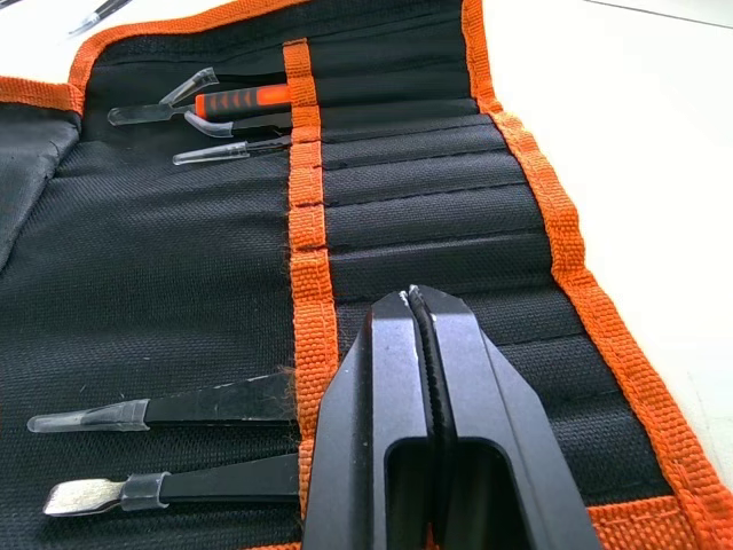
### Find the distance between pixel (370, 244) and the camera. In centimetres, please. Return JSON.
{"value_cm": 11.8}

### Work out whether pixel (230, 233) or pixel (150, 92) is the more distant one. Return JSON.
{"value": "pixel (150, 92)"}

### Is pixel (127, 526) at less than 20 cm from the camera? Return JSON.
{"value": true}

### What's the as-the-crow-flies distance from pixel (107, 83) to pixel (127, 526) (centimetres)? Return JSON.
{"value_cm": 16.3}

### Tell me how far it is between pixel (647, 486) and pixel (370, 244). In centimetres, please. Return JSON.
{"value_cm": 7.8}

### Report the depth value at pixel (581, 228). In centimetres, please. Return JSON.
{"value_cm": 12.1}

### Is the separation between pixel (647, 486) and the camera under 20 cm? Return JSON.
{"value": true}

